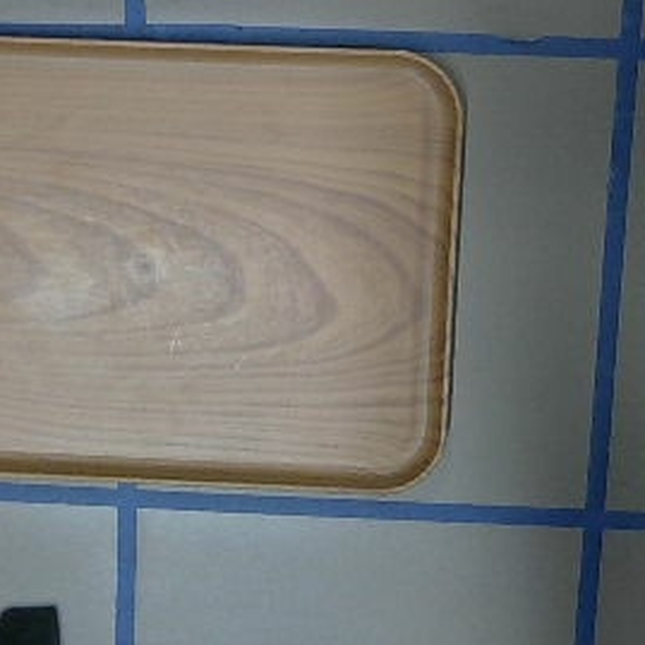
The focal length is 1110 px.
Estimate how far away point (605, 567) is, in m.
0.576
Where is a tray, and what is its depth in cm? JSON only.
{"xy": [152, 262], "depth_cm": 55.9}
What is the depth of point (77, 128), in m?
0.552
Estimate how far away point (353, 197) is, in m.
0.552
